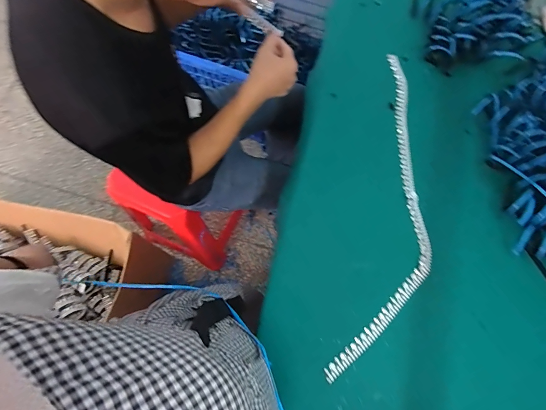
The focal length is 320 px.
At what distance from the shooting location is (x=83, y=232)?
1.005m

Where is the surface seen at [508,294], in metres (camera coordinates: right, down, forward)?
(0.433, 0.164, 0.558)

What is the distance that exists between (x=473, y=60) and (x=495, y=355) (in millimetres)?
612

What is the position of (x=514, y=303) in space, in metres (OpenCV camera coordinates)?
(0.438, 0.178, 0.550)

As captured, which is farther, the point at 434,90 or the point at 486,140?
the point at 434,90

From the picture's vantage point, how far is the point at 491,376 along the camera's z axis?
19.88 inches

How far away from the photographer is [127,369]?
0.195 m

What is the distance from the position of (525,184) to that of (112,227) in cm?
103.1

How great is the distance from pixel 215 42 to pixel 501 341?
4.811ft

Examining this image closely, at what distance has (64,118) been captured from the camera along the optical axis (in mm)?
468

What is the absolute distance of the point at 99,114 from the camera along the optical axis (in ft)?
1.503

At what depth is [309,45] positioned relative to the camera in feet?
4.902

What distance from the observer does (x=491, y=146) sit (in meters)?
0.622

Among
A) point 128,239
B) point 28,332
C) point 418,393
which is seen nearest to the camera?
point 28,332

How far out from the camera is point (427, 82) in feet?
2.377

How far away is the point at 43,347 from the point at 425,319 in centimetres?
55.3

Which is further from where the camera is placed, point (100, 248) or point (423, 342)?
point (100, 248)

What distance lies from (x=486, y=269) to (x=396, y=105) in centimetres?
38.5

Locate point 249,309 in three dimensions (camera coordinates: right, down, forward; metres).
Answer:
(-0.048, 0.226, 0.699)

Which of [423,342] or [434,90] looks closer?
[423,342]

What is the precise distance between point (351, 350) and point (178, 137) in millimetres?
453

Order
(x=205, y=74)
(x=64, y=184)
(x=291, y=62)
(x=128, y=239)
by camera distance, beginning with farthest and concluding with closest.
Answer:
(x=64, y=184) > (x=205, y=74) > (x=128, y=239) > (x=291, y=62)

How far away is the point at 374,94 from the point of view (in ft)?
2.336
